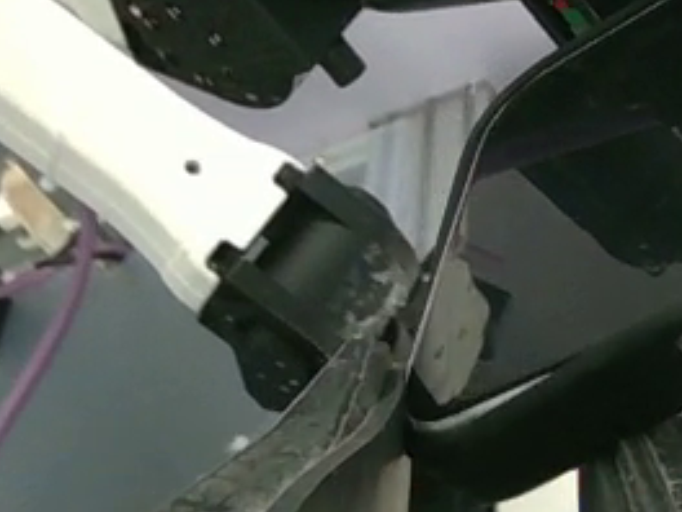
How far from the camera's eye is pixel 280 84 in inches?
12.34

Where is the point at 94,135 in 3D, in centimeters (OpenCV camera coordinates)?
(-9.5, -4.8, 46.7)

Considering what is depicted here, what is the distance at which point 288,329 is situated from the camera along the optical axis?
1.529 feet

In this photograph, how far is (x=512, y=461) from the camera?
0.391 ft

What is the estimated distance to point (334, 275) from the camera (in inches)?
18.64

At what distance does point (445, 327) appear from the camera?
0.445 ft

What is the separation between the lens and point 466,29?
29.61 inches

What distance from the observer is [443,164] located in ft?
2.38

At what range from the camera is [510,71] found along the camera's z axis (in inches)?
30.19

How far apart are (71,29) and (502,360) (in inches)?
15.16

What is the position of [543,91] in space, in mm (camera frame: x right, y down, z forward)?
(30, -24, 161)

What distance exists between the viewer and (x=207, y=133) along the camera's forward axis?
18.83 inches

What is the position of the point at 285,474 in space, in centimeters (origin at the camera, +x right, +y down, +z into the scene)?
(-0.4, 1.9, 10.2)

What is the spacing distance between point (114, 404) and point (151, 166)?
0.29 meters

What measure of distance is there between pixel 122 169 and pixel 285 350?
0.10 meters

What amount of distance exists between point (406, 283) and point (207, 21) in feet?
0.67
